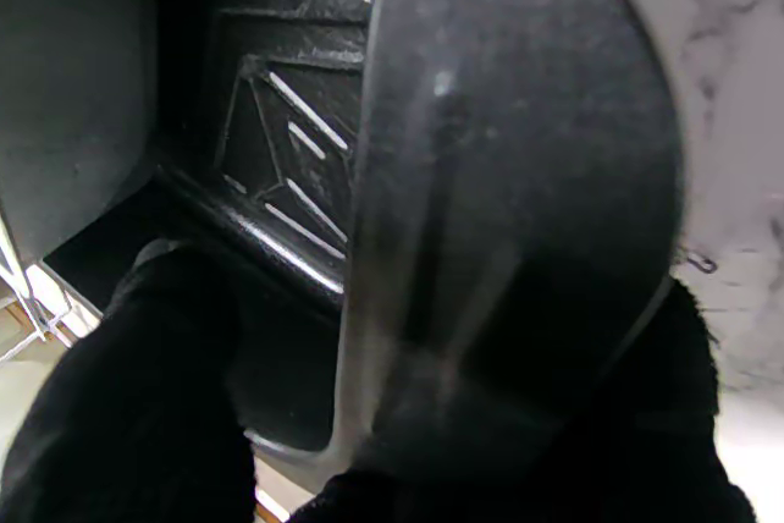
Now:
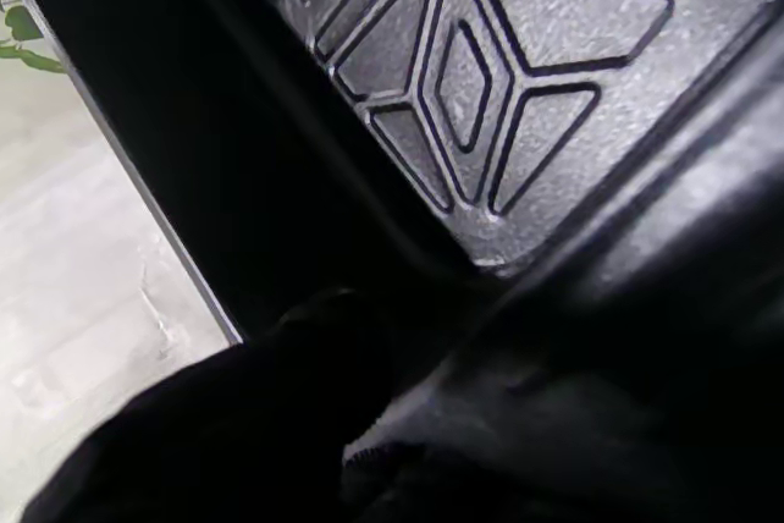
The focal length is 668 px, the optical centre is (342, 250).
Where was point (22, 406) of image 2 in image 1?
out of view
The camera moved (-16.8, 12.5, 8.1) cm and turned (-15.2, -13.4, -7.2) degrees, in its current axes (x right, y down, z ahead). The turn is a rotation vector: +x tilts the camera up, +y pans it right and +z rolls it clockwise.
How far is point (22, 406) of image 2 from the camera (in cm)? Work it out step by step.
Same point in image 1: out of view, so can't triangulate
Estimated depth ≈ 64.5 cm
